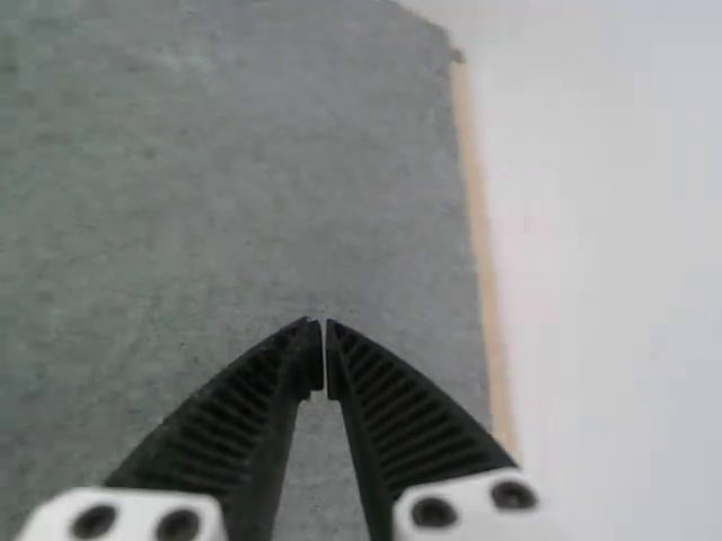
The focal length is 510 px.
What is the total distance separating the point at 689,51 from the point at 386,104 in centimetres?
23.4

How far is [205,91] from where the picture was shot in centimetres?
34.0

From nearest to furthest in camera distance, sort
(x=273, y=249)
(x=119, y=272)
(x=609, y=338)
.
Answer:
(x=119, y=272)
(x=273, y=249)
(x=609, y=338)

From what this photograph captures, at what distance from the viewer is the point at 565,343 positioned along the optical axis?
1.418 feet

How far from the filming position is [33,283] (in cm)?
25.9

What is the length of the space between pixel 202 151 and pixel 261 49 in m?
0.100

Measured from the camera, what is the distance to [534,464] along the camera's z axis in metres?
0.440

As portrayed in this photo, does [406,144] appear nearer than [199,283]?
No

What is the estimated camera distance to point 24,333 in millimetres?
253

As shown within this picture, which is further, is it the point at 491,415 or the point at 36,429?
the point at 491,415

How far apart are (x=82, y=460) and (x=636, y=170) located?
0.425 meters

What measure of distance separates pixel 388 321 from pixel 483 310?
116mm

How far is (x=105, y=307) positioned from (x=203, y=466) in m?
0.222

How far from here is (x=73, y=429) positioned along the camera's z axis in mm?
258

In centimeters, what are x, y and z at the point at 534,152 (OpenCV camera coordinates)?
(16.7, -10.4, 47.8)

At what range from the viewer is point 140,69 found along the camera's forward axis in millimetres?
316

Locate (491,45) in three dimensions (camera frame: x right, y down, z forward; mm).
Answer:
(141, -225, 530)

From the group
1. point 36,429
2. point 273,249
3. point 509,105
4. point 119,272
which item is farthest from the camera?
point 509,105

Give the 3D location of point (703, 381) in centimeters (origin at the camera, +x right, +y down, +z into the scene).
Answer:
(24.0, 8.1, 35.3)

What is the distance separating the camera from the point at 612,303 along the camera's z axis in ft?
1.337

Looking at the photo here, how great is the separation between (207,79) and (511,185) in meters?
0.294

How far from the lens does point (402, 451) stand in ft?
0.291

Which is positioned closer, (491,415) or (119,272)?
(119,272)
